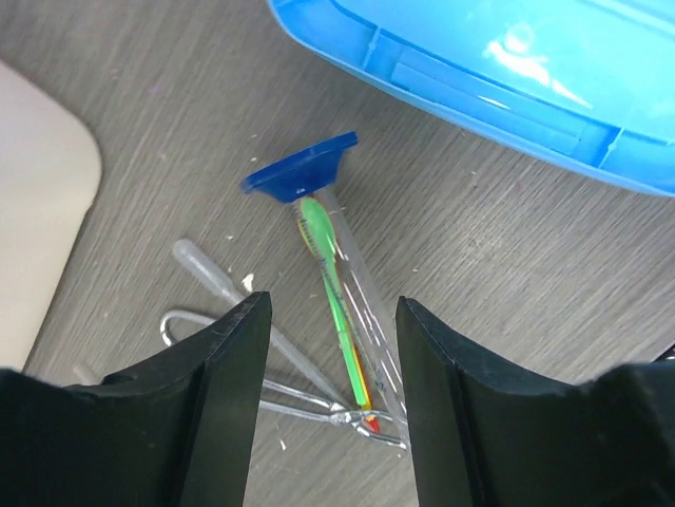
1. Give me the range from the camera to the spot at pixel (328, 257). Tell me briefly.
About 216 mm from the camera.
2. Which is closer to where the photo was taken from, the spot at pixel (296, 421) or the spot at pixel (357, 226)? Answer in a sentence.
That's the spot at pixel (357, 226).
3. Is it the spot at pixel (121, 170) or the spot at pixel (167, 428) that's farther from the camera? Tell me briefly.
Looks like the spot at pixel (121, 170).
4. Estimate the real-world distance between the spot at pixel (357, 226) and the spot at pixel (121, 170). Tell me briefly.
About 134 mm apart.
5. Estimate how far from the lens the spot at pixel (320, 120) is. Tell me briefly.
Approximately 206 mm.
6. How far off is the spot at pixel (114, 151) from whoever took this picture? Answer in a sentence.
The camera is 226 mm from the spot at pixel (114, 151).
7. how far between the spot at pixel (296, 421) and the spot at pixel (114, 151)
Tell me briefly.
About 188 mm.
